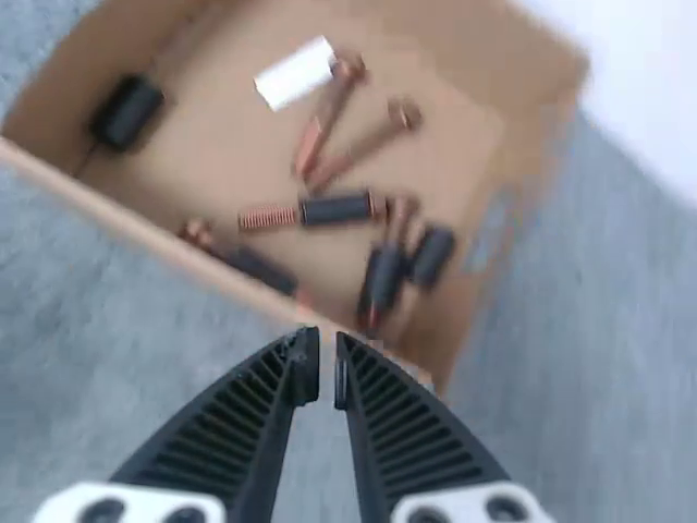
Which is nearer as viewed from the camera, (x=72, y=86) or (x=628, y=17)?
(x=72, y=86)

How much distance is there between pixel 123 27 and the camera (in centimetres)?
21.1

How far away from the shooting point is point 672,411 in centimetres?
29.7

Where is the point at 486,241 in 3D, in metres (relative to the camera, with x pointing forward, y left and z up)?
(0.279, -0.072, 0.012)

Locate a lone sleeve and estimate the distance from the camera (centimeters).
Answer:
(129, 109), 22.8 centimeters

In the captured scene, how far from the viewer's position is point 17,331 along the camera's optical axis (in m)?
0.219

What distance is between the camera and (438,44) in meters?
0.274

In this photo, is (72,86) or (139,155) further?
(139,155)

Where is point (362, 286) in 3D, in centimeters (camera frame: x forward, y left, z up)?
(25.9, -0.2, -1.3)

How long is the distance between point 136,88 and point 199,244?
0.254 ft

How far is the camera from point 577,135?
31.7 centimetres

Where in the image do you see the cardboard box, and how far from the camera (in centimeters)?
(207, 163), 25.0 centimeters

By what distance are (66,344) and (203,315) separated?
0.060m

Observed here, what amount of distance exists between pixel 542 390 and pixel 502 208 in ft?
0.350

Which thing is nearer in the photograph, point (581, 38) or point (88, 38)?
point (88, 38)

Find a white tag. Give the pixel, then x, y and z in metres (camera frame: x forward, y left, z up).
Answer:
[294,74], at (0.269, 0.035, 0.102)

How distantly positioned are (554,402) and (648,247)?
0.120 meters

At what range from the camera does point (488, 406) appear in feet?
0.882

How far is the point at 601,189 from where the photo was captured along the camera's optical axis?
313 millimetres

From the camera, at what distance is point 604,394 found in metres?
0.287
